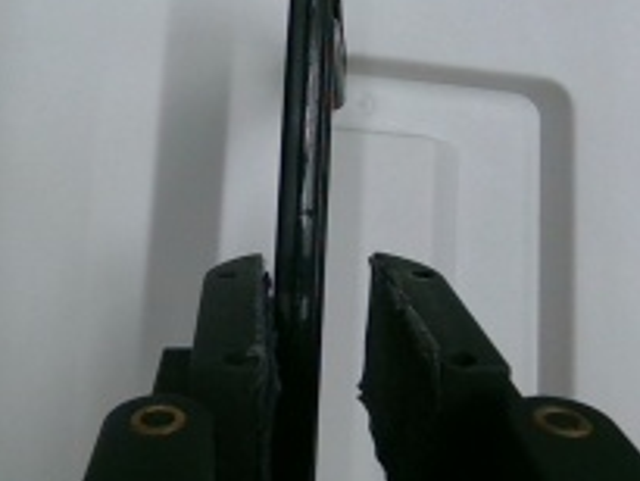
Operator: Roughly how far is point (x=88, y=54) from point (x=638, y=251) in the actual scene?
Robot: 0.260 m.
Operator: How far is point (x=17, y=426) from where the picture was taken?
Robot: 0.253 m.
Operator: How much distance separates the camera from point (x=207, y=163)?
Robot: 0.286 m.
